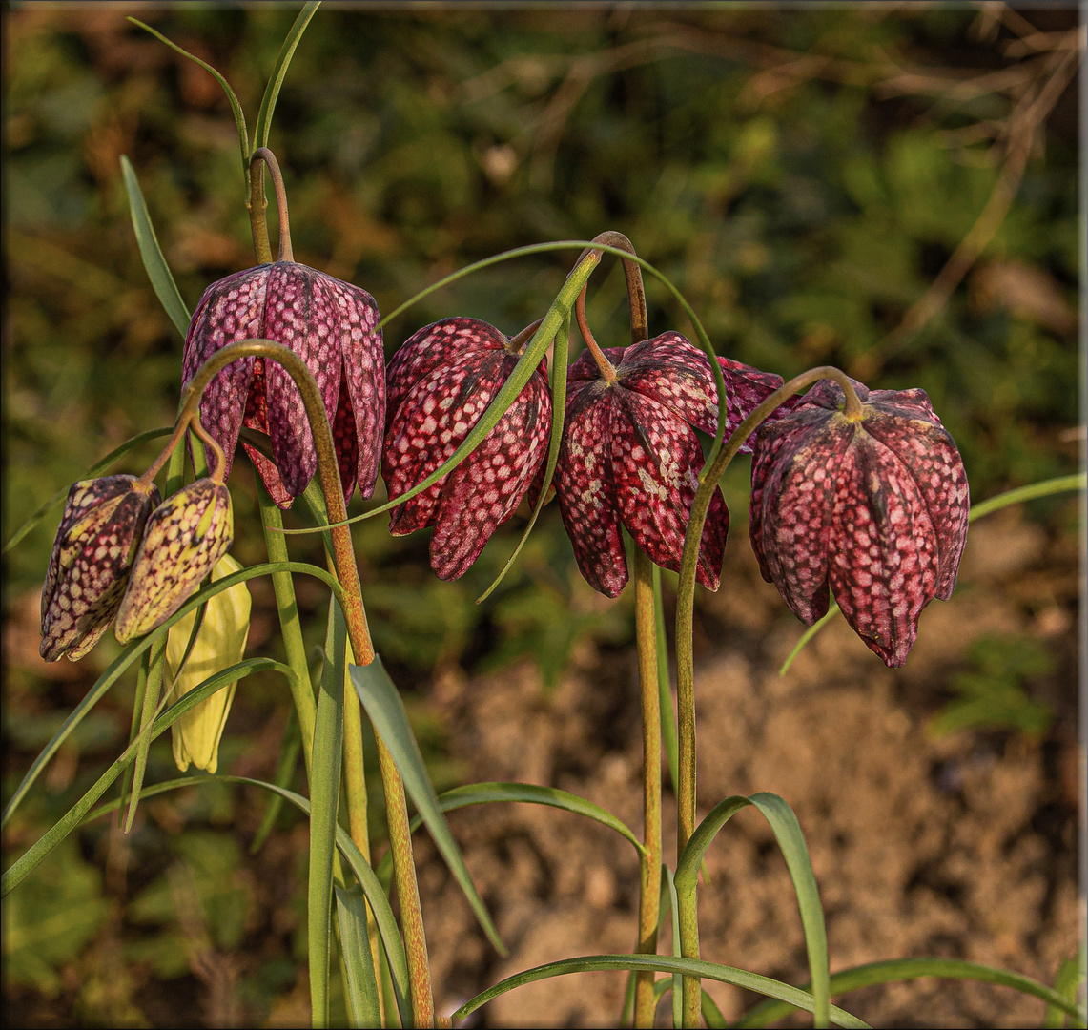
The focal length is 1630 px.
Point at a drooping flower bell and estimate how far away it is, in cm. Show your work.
Location: (270, 390)
Opposite edges: (270, 162), (345, 498)
Span in pixels = √((345 − 270)² + (498 − 162)²) = 344 px
Real span ≈ 5.5 cm
Distance from the camera = focal length × real span ÷ span in pixels = 1630 × 5.5 ÷ 344 = 26.1 cm
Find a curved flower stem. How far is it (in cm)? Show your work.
Location: (649, 783)
Opposite edges: (637, 545), (649, 1024)
Span in pixels = √((649 − 637)² + (1024 − 545)²) = 479 px
Real span ≈ 8.9 cm
Distance from the camera = focal length × real span ÷ span in pixels = 1630 × 8.9 ÷ 479 = 30.3 cm
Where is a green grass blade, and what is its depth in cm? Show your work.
Location: (415, 776)
Opposite edges: (362, 666), (503, 955)
Span in pixels = √((503 − 362)² + (955 − 666)²) = 322 px
Real span ≈ 4.9 cm
Distance from the camera = focal length × real span ÷ span in pixels = 1630 × 4.9 ÷ 322 = 24.8 cm
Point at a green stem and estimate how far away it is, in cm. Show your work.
Location: (357, 644)
Opposite edges: (264, 339), (433, 1019)
Span in pixels = √((433 − 264)² + (1019 − 339)²) = 701 px
Real span ≈ 11.5 cm
Distance from the camera = focal length × real span ÷ span in pixels = 1630 × 11.5 ÷ 701 = 26.7 cm
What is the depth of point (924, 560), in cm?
26.4
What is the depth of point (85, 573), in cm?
25.6
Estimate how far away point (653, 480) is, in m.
0.269
